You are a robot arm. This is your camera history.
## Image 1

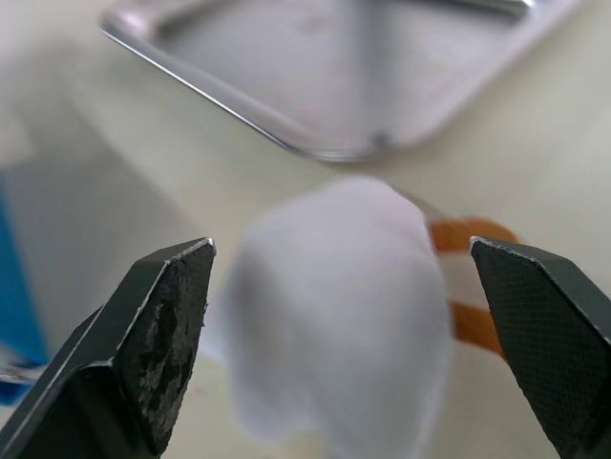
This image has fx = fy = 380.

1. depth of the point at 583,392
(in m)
0.061 m
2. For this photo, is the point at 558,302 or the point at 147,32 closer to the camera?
the point at 558,302
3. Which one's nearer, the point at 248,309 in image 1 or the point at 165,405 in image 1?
the point at 165,405 in image 1
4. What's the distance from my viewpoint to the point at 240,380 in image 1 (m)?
0.102 m
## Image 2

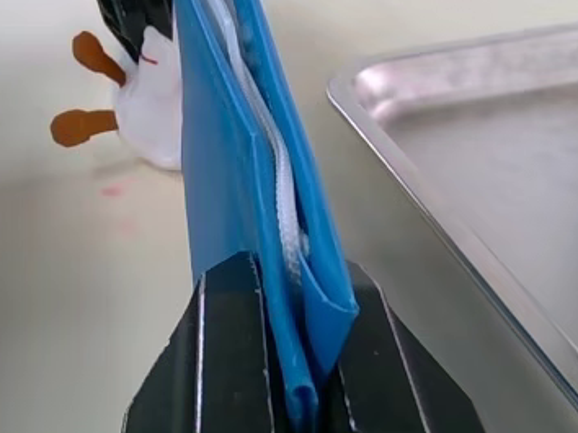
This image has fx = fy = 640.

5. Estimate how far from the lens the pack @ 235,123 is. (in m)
0.102 m
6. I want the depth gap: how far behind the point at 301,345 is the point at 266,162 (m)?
0.021 m
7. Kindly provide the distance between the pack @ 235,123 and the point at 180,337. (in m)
0.043 m
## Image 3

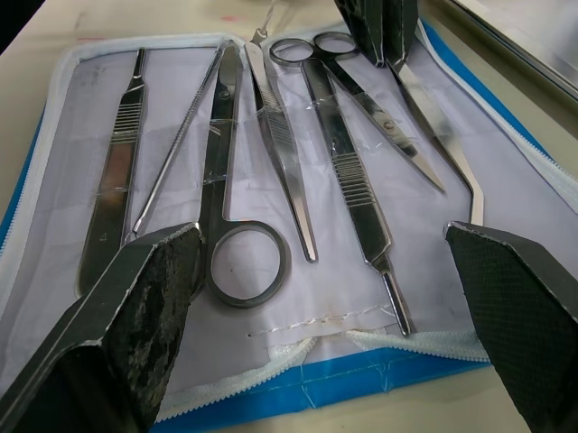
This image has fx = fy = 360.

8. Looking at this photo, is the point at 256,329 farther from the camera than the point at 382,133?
nope
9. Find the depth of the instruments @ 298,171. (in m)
0.119 m
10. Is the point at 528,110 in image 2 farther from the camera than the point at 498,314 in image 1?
yep
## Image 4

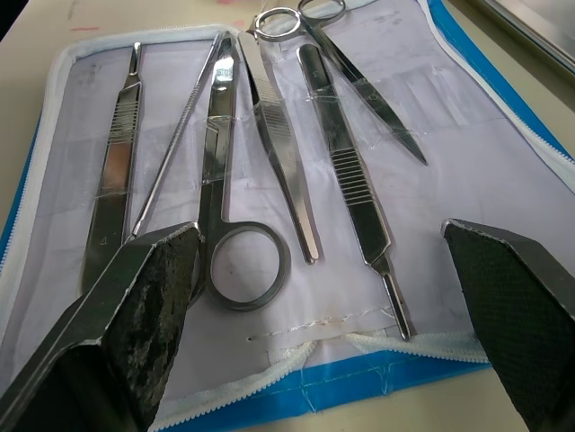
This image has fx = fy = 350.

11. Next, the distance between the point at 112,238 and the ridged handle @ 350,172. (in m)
0.077 m
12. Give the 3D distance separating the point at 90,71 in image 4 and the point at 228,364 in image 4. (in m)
0.143 m
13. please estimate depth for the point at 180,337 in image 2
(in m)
0.070 m
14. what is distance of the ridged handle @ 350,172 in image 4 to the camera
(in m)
0.114 m
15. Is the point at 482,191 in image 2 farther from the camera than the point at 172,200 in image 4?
yep
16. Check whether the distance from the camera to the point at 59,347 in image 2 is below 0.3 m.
yep
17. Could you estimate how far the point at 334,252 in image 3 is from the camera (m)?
0.102 m
